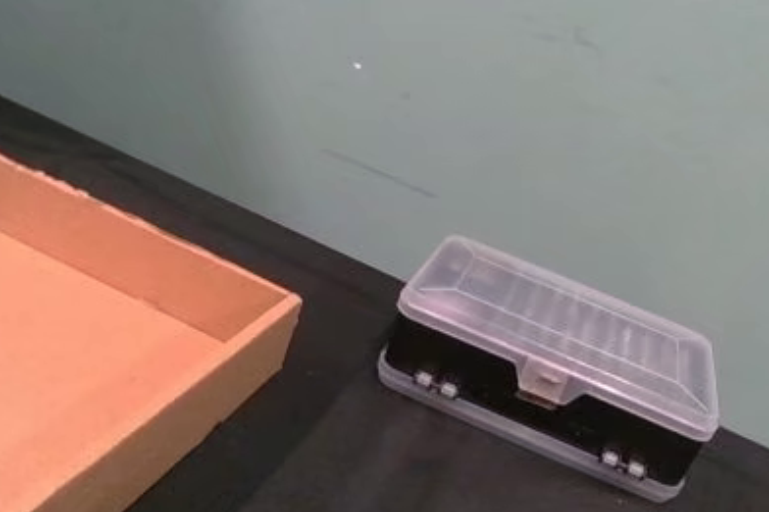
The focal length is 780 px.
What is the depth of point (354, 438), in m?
0.330
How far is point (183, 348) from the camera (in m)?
0.346
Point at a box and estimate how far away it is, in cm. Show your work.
Pixel: (544, 361)
Opposite edges: (398, 300), (712, 432)
Size in the image = sqrt((712 - 398)**2 + (432 - 300)**2) = 341 px
Actual size ~ 15.1 cm
Depth = focal length * actual size / size in the image = 780 * 15.1 / 341 = 34.5 cm
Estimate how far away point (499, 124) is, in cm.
68.3
